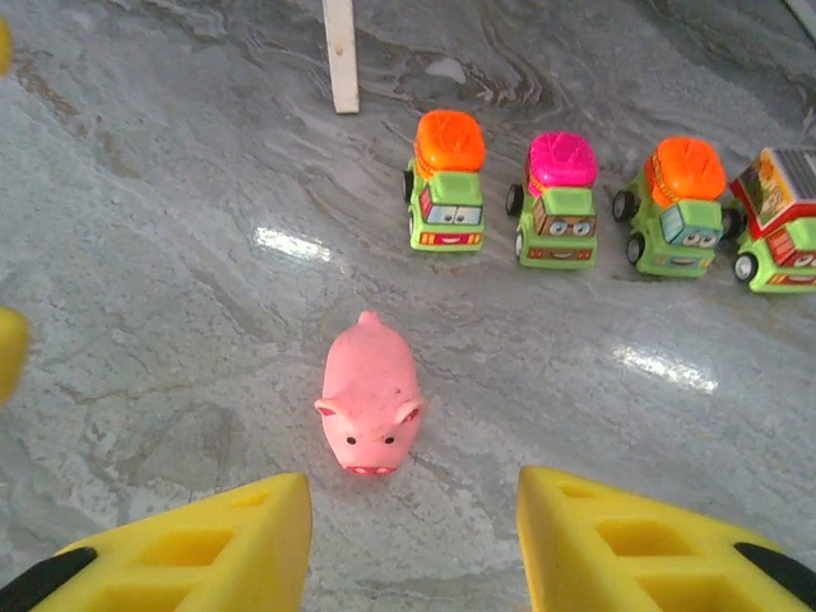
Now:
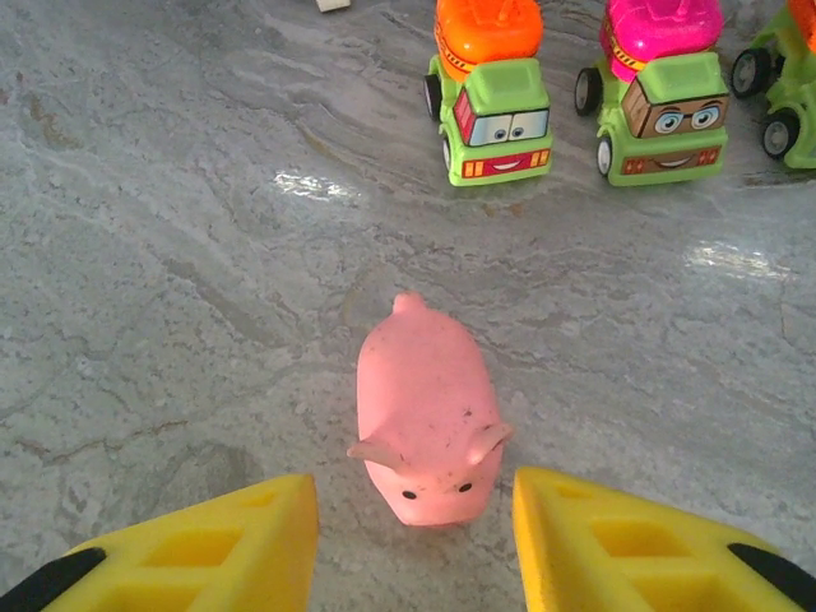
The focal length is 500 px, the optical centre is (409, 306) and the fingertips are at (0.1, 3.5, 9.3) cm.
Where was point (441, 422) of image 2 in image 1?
[379, 394]
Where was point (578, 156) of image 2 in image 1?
[502, 241]
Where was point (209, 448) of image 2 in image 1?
[206, 406]
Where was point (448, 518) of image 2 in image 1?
[375, 462]
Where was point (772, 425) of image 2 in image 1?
[604, 438]
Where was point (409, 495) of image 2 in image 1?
[351, 440]
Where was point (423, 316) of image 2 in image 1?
[378, 327]
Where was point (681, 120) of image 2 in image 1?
[566, 228]
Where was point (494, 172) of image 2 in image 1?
[441, 243]
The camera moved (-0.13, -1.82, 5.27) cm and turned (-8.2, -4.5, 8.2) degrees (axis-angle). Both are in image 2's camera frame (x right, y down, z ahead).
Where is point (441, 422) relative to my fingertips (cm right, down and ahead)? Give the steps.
Same point in image 1: (379, 394)
Lens distortion: small
With the camera's turn undone = (379, 394) rotated by (8.2, 4.5, -8.2) degrees = (426, 322)
Parallax in y = 322 − 422 = -100 px
Pixels from centre = 322 − 306 = 16 px
Depth = (focal length × move down − pixels from centre × move ahead) ÷ parallax = (500 × (-1.82) − 16 × 5.27) ÷ (-100) = (-910 − 84.32) ÷ (-100) = -994.32 ÷ (-100) = 9.9 cm
Right of the camera = (x − centre x) × depth ÷ focal length = (441 − 409) × 9.9 ÷ 500 = 0.6 cm
Down from the camera = (y − centre y) × depth ÷ focal length = (422 − 306) × 9.9 ÷ 500 = 2.3 cm
From the fingertips = (right, down, depth) − fingertips = (0.6, 2.3, 9.9) − (0.1, 3.5, 9.3) = (0.5, -1.2, 0.6) cm
Between the fingers? maybe
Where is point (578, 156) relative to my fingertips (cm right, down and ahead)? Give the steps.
Same point in image 1: (502, 241)
Lens distortion: small
With the camera's turn undone = (502, 241) rotated by (8.2, 4.5, -8.2) degrees = (531, 148)
Parallax in x = 531 − 578 = -47 px
Pixels from centre = 531 − 409 = 122 px
Depth = (focal length × move right − pixels from centre × move ahead) ÷ parallax = (500 × (-0.13) − 122 × 5.27) ÷ (-47) = (-65 − 642.94) ÷ (-47) = -707.94 ÷ (-47) = 15.1 cm
Right of the camera = (x − centre x) × depth ÷ focal length = (578 − 409) × 15.1 ÷ 500 = 5.1 cm
Down from the camera = (y − centre y) × depth ÷ focal length = (156 − 306) × 15.1 ÷ 500 = -4.5 cm
From the fingertips = (right, down, depth) − fingertips = (5.1, -4.5, 15.1) − (0.1, 3.5, 9.3) = (5.0, -8.0, 5.8) cm
Between the fingers? no
